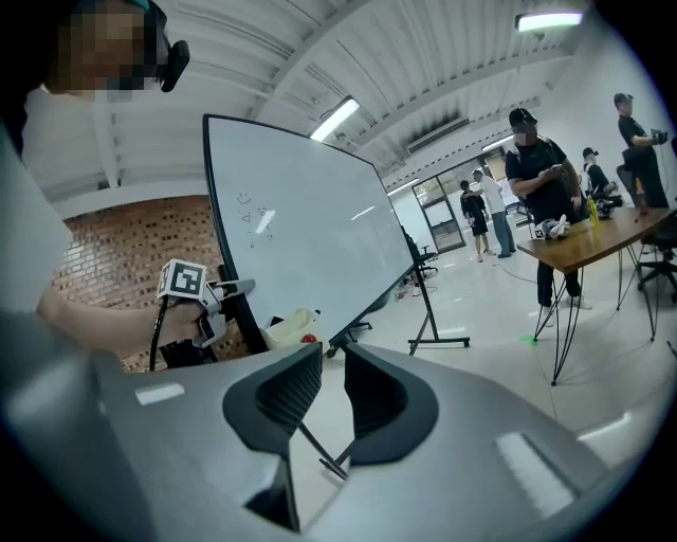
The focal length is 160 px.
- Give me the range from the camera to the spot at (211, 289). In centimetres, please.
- 23.9 cm
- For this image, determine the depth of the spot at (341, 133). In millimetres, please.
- 1520 mm
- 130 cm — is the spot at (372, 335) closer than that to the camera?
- no
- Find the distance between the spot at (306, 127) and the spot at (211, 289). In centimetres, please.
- 221.4 cm
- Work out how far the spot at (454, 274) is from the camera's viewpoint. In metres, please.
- 2.534 m
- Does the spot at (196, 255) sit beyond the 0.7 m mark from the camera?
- yes
